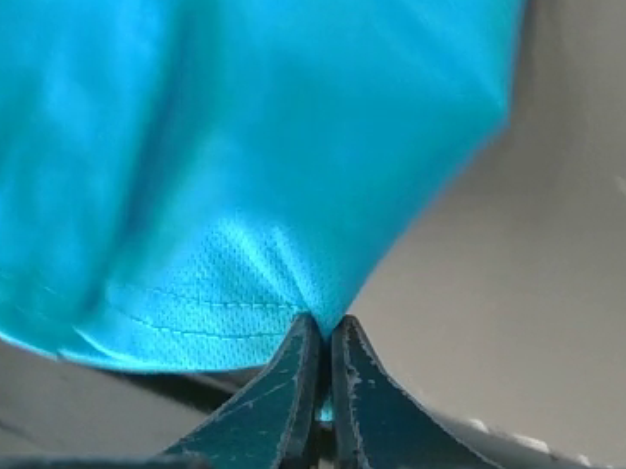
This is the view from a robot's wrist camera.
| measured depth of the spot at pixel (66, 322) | 18.2 cm. |
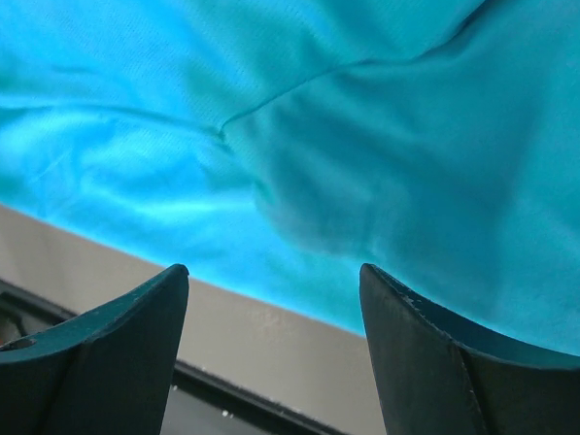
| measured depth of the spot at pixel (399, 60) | 13.6 cm. |
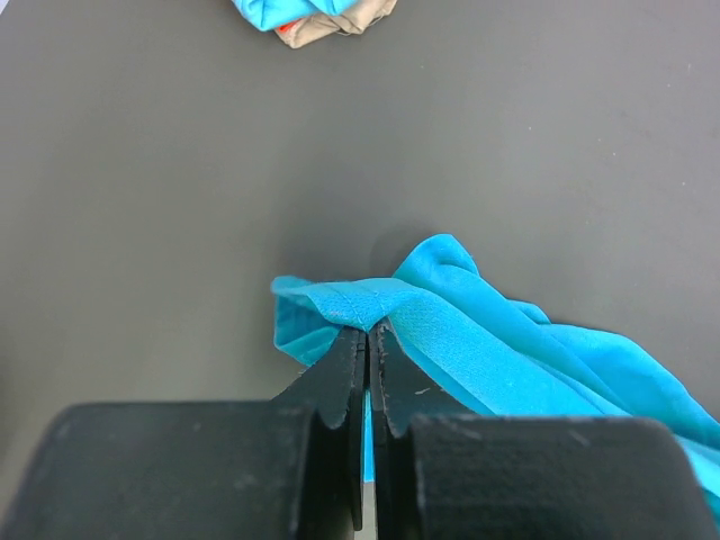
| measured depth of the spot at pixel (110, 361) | 24.9 cm. |
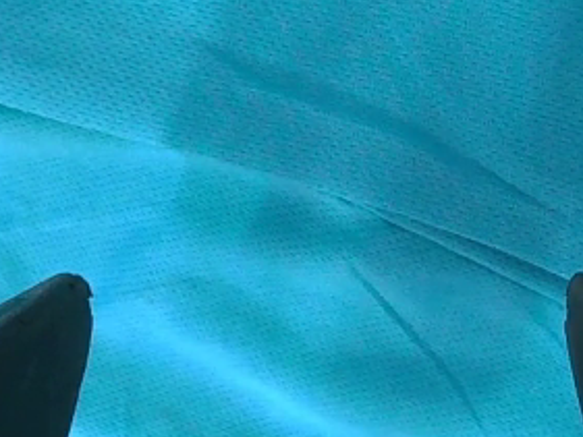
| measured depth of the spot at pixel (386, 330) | 18.6 cm. |
